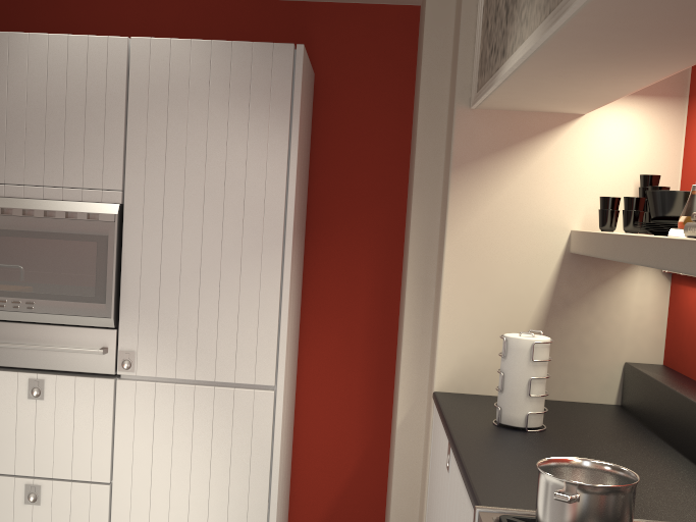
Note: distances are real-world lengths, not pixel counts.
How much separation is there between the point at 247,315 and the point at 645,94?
5.45 ft

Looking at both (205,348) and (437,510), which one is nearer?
(437,510)

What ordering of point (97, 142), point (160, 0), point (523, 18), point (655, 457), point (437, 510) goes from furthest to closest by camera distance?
1. point (160, 0)
2. point (97, 142)
3. point (437, 510)
4. point (655, 457)
5. point (523, 18)

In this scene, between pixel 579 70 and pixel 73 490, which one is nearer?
pixel 579 70

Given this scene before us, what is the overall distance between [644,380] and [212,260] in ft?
5.24

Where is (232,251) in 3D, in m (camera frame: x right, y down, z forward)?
(-0.43, -0.04, 3.39)

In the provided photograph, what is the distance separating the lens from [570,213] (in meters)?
3.39

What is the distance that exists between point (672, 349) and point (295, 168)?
4.97 feet

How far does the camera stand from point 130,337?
3413 mm

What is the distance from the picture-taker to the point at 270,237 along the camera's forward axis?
11.1ft

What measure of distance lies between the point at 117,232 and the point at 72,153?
0.35 m

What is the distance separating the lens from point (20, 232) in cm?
338

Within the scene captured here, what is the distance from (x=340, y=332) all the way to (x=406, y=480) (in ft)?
2.48

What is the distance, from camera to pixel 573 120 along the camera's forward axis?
11.1ft

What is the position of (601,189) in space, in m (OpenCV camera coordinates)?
(0.92, -0.26, 3.38)

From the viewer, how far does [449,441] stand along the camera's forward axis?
2.72 metres

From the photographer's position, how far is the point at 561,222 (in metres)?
3.39

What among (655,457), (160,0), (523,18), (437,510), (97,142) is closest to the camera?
(523,18)

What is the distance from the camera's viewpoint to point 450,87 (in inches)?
141

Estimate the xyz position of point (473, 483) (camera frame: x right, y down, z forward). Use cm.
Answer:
(31, 55, 225)

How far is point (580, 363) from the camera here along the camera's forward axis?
3420 mm

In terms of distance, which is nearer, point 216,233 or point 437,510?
point 437,510

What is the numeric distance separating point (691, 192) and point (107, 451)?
2.26 metres
